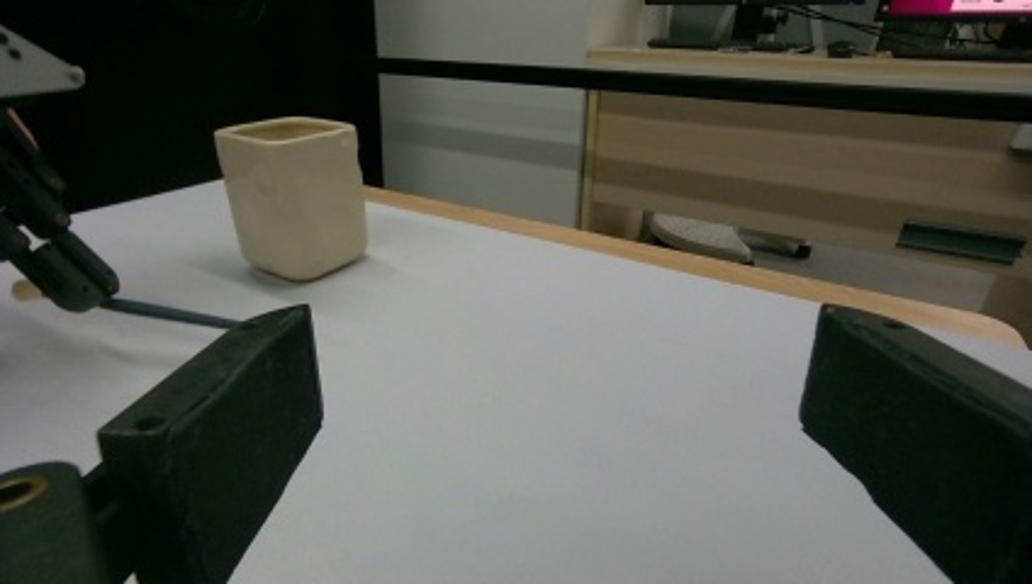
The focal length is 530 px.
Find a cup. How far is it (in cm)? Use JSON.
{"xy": [288, 156], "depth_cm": 35.3}
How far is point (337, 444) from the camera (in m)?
0.247
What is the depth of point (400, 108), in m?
1.722
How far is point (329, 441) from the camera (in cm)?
24.8
